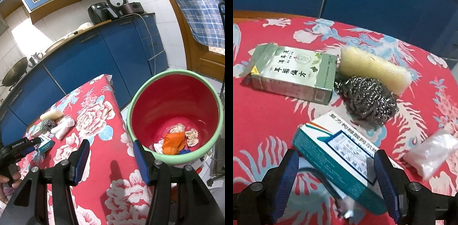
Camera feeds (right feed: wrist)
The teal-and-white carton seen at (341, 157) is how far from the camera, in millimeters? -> 120 mm
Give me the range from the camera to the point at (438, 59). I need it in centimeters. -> 34.8 cm
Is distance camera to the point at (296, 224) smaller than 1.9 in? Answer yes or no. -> No
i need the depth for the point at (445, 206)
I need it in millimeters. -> 66 mm
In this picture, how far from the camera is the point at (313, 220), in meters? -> 0.118 m
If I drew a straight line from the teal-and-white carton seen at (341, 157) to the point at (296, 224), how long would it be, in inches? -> 2.7 in
